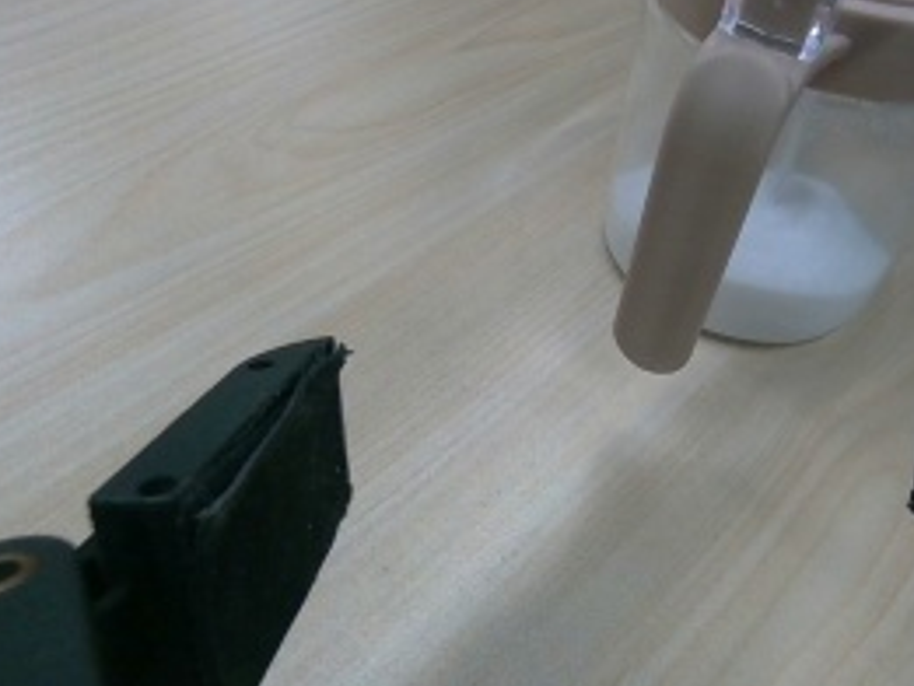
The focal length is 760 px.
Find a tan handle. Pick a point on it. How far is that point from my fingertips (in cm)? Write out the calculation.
Where the fingertips would meet: pixel (639, 373), depth ≈ 11.4 cm
Tan handle: pixel (740, 85), depth ≈ 11.8 cm
Forward = object depth − fingertip depth = 11.8 − 11.4 = 0.4 cm
Right of the fingertips ≈ 1.6 cm
Down from the fingertips ≈ -4.4 cm
Total distance = √(forward² + right² + down²) = √(0.4² + 1.6² + (-4.4)²) = 4.7 cm
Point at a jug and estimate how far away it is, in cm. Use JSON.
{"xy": [866, 8], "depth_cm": 12.6}
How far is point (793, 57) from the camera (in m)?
0.121
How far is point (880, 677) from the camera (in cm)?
14.8
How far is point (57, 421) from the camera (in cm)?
16.3
